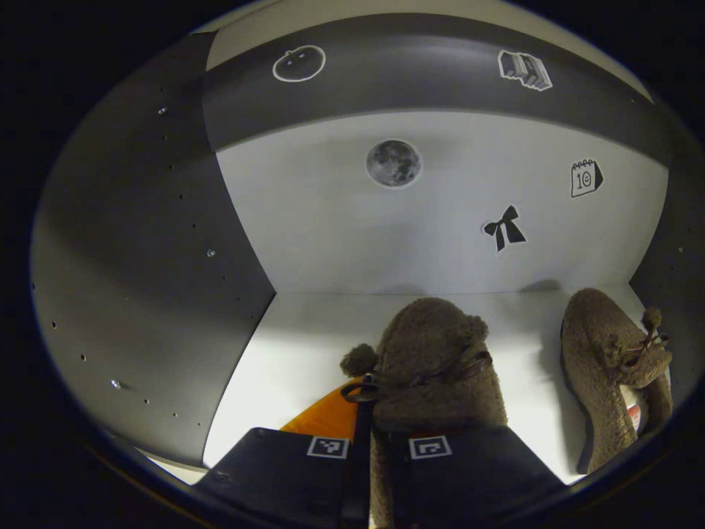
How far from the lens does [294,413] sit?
0.17 m

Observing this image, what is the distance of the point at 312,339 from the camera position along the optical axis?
23.4 centimetres

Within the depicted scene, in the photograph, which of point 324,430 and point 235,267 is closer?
point 324,430

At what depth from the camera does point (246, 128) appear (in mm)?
145

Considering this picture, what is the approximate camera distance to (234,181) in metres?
0.18

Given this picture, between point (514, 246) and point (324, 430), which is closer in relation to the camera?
point (324, 430)

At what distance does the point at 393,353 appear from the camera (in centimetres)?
12.9

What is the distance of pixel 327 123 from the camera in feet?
0.45

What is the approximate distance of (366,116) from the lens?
131 mm

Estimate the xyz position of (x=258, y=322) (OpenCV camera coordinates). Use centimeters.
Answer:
(-11.0, 7.4, 24.9)

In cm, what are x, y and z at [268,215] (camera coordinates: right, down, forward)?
(-7.8, -5.0, 20.2)

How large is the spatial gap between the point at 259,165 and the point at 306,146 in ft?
0.15

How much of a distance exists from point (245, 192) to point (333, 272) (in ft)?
0.41

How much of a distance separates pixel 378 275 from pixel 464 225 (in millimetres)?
99

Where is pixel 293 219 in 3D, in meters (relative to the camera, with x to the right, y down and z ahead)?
(-0.053, -0.045, 0.201)

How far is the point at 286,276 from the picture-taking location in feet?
0.85

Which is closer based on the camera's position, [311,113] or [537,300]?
[311,113]

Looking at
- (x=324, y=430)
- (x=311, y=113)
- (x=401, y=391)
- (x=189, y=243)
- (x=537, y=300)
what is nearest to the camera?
(x=324, y=430)

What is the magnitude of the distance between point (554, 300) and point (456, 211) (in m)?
0.18

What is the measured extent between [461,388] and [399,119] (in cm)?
18.5

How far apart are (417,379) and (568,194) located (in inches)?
8.03

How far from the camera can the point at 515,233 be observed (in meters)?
0.17

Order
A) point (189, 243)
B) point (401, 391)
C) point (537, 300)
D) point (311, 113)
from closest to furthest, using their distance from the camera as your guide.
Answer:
point (401, 391), point (311, 113), point (189, 243), point (537, 300)
